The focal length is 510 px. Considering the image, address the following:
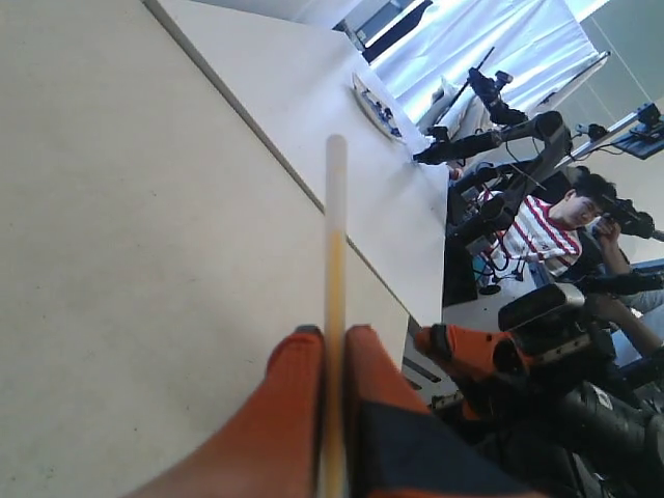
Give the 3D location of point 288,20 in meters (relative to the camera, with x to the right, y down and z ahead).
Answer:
(-0.124, -0.613, 1.531)

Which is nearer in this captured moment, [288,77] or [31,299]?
[31,299]

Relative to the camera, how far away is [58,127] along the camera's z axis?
0.48m

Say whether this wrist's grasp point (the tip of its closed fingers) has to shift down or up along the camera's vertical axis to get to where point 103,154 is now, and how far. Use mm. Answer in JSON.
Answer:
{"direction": "up", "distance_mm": 102}

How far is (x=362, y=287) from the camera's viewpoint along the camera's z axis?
802mm

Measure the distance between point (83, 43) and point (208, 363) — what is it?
41.0 cm

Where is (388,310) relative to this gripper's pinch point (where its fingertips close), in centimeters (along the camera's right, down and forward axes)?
(9.2, 10.5, 70.5)

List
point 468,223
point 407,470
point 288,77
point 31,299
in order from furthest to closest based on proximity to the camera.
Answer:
1. point 468,223
2. point 288,77
3. point 31,299
4. point 407,470

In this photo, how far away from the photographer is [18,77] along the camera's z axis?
1.573 ft

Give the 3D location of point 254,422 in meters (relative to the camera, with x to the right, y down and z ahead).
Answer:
(-0.011, 0.029, 0.076)

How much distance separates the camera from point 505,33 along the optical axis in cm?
315.4

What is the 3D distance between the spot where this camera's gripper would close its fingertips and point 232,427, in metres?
0.05

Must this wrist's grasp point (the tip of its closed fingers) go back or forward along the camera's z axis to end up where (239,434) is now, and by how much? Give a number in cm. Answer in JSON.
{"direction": "back", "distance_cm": 4.7}

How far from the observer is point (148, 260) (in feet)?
1.51

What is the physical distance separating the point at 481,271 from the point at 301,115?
1.06 meters

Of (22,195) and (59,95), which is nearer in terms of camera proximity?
(22,195)

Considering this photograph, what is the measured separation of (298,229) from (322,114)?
1.752 ft

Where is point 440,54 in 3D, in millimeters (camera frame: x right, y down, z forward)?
(693, -1082, 3237)

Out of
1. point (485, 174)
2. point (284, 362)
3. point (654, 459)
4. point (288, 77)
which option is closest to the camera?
point (284, 362)

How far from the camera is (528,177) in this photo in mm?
1671

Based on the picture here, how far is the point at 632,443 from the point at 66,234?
51.3cm

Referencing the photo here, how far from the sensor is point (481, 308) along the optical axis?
1.68 metres

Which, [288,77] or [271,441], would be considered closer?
[271,441]

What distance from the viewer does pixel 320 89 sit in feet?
4.38

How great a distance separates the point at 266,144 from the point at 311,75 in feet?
1.91

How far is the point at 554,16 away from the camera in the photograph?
307.9 cm

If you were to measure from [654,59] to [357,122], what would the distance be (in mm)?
2612
